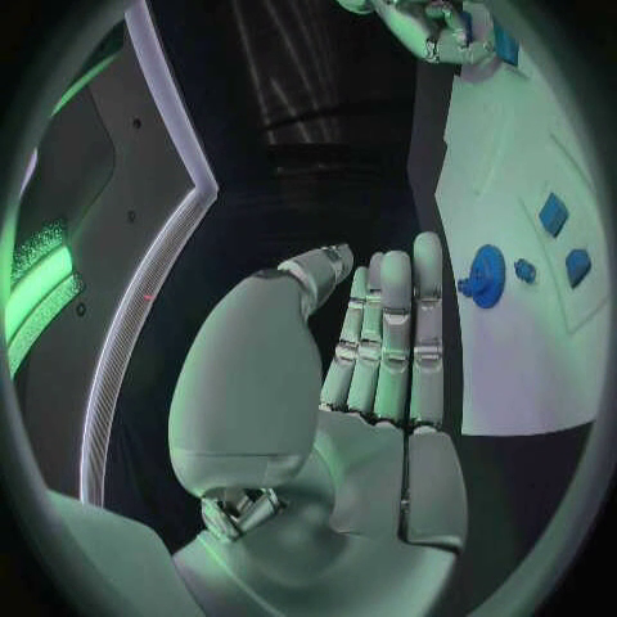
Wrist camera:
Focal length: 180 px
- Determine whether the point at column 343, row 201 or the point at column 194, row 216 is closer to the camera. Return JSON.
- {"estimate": "point at column 343, row 201"}
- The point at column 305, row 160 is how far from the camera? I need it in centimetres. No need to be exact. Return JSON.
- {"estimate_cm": 115}
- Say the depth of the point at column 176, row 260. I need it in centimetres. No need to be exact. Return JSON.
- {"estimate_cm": 112}
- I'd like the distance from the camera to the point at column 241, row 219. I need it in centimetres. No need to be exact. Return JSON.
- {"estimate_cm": 113}
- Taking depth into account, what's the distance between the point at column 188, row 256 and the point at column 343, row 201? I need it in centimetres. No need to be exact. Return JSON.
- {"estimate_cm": 116}
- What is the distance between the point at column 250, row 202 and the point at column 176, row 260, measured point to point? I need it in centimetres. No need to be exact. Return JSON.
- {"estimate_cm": 70}
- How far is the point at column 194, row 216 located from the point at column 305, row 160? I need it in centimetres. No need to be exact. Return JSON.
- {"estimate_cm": 101}
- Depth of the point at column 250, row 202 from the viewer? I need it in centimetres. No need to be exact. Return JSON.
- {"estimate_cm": 121}
